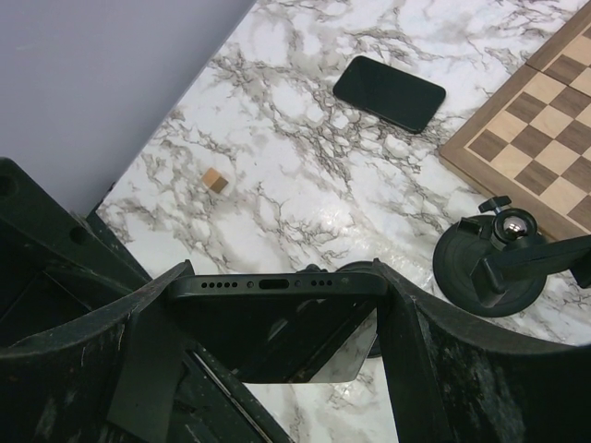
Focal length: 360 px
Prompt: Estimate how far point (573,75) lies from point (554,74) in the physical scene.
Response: It's about 18 millimetres.

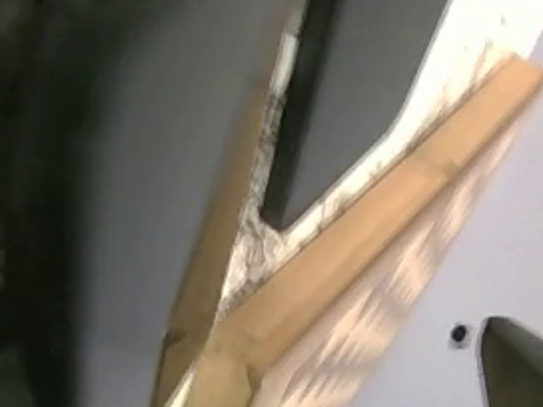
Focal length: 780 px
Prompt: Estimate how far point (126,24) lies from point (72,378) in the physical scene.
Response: It's about 66 millimetres.

